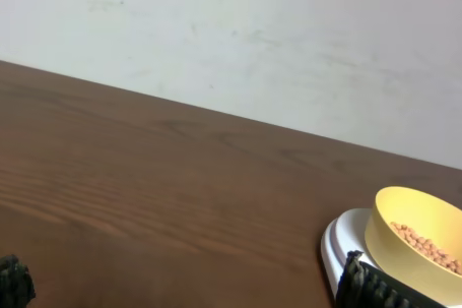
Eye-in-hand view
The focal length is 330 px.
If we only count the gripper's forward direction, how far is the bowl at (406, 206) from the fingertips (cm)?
22
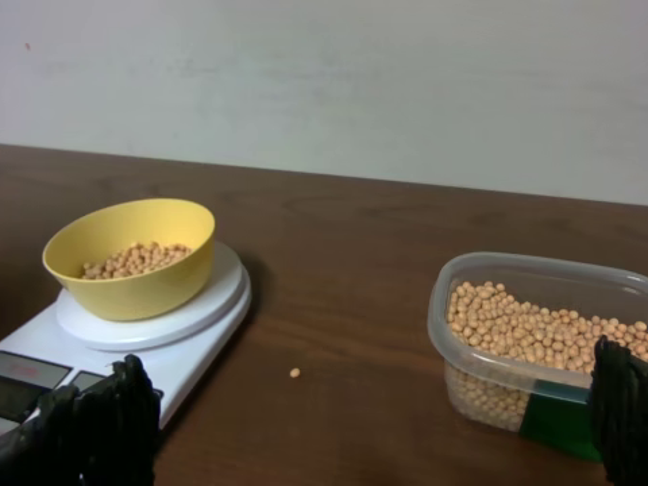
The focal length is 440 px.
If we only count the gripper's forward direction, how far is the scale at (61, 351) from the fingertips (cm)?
17
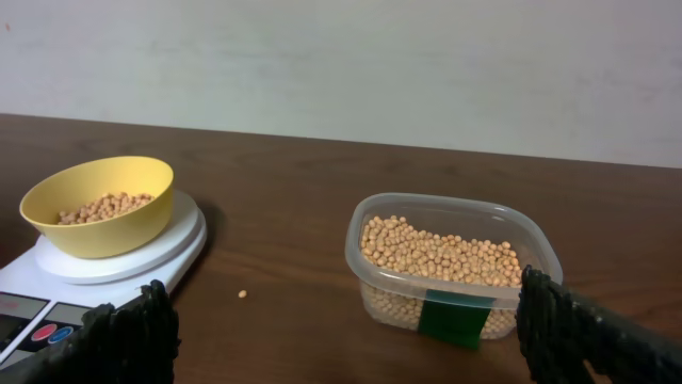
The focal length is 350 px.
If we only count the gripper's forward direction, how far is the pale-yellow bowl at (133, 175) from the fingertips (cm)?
26
